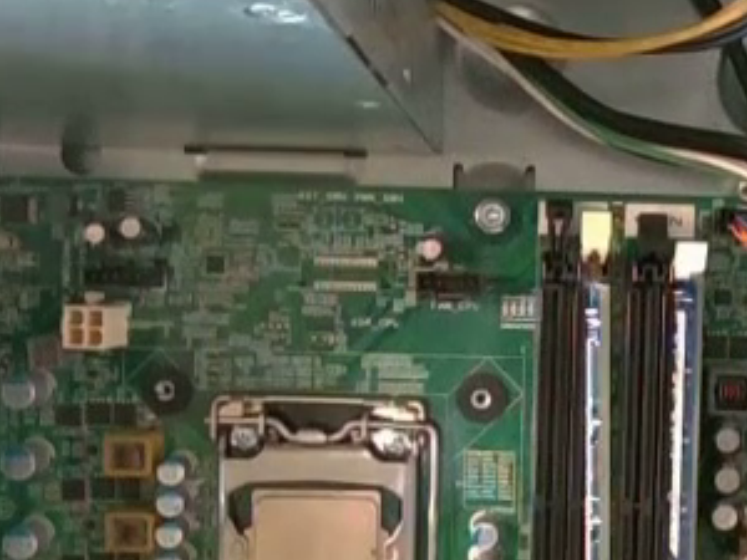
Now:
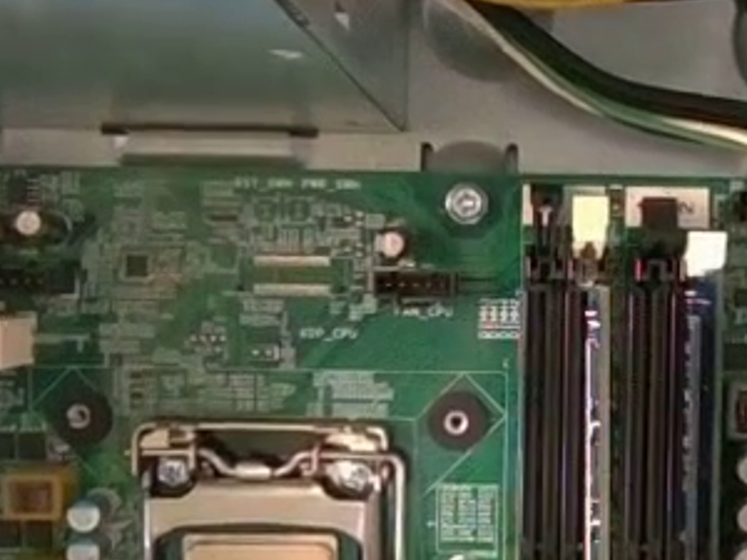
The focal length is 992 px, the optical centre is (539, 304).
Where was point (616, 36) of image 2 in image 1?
[618, 75]
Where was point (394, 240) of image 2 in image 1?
[433, 245]
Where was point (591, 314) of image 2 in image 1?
[592, 312]
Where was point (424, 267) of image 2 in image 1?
[456, 268]
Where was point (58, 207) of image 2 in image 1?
[150, 215]
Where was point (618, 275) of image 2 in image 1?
[619, 276]
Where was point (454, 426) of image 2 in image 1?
[479, 402]
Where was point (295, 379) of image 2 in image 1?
[346, 361]
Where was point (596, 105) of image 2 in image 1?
[602, 136]
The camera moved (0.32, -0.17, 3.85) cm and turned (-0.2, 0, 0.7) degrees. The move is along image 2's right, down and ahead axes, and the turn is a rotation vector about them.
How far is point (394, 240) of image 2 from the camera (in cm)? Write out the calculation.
Same point in image 1: (433, 245)
Lens distortion: small
Without the rotation = (433, 245) rotated by (0.2, 0, -0.7) degrees = (432, 243)
Disparity in x = 432 - 394 = 38 px
Pixels from centre = 432 - 539 = -107 px
Depth = (focal length * move right - pixels from centre * move ahead) / disparity = (992 * 0.32 - (-107) * 3.85) / 38 = (317.44 - (-411.95)) / 38 = 729.39 / 38 = 19.2 cm
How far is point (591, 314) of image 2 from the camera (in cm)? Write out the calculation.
Same point in image 1: (592, 312)
Lens distortion: small
Without the rotation = (592, 312) rotated by (0.2, 0, -0.7) degrees = (592, 308)
Disparity in y = 308 - 314 = -6 px, too small to triangulate
Depth ~ 17.9 cm
